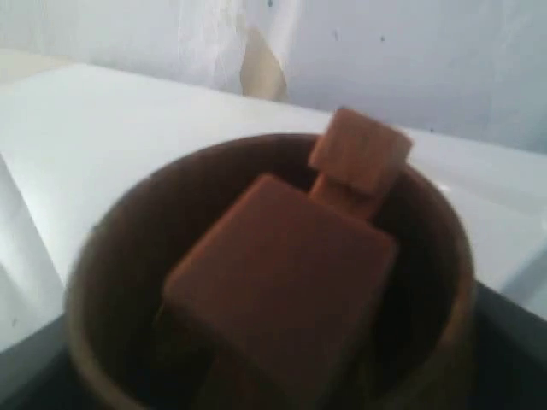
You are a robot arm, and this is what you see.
Between pixel (544, 233) and pixel (13, 162), the lens is nearest to pixel (544, 233).
Pixel (511, 207) has a depth from the camera of 0.386 m.
From the viewpoint of this photo, pixel (468, 157) is 0.483 m away.
The estimated distance from pixel (511, 207) to pixel (544, 233) is 0.044 m.
Of the pair pixel (206, 393) and pixel (139, 156), the one farther out is pixel (139, 156).
